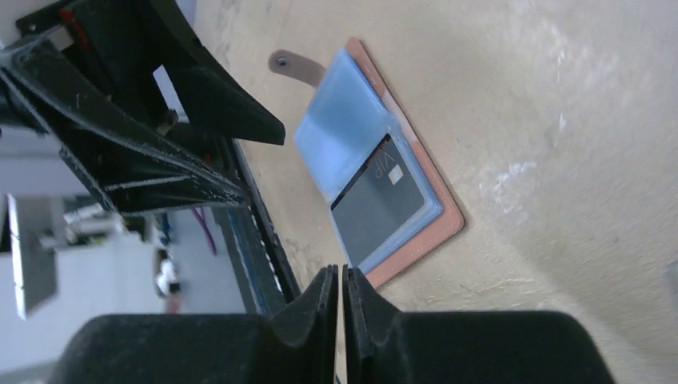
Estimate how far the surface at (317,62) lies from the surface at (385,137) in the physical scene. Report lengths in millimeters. 125
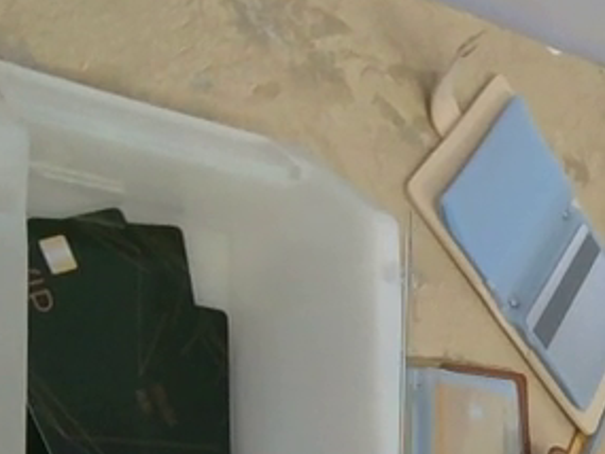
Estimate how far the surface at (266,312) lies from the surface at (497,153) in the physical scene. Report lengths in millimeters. 179
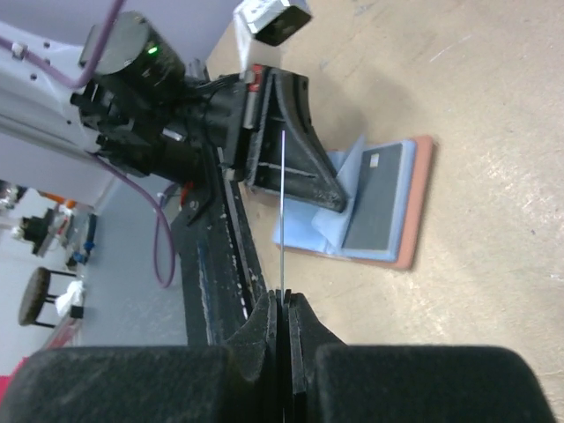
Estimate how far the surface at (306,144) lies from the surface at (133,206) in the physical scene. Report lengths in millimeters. 580
